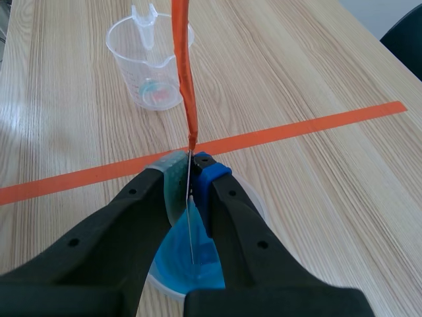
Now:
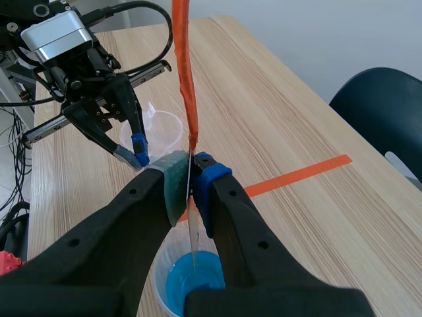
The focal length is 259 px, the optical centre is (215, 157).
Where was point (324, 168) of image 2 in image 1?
[371, 115]
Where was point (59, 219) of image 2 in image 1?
[27, 146]
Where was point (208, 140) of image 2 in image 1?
[224, 69]
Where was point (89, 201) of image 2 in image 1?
[67, 127]
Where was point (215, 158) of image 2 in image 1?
[232, 91]
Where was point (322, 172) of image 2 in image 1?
[367, 120]
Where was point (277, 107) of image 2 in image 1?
[314, 39]
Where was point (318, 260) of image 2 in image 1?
[357, 227]
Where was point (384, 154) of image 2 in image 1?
out of view
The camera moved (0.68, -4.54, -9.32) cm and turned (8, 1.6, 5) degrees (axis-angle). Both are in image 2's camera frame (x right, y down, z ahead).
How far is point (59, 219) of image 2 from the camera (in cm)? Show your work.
In image 1: (27, 146)
Lens distortion: small
Without the rotation = (27, 146) rotated by (-8, -1.6, -5) degrees = (15, 200)
Shift in x = 15 - 59 = -44 px
Pixels from centre = 15 - 215 = -200 px
Depth = (focal length * move right - pixels from centre * move ahead) / shift = (259 * 0.68 - (-200) * (-9.32)) / (-44) = (176.12 - 1864) / (-44) = -1687.88 / (-44) = 38.4 cm
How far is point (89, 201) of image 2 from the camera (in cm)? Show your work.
In image 1: (67, 127)
Lens distortion: small
Without the rotation = (67, 127) rotated by (-8, -1.6, -5) degrees = (57, 177)
Shift in x = 57 - 89 = -32 px
Pixels from centre = 57 - 215 = -158 px
Depth = (focal length * move right - pixels from centre * move ahead) / shift = (259 * 0.68 - (-158) * (-9.32)) / (-32) = (176.12 - 1472.56) / (-32) = -1296.44 / (-32) = 40.5 cm
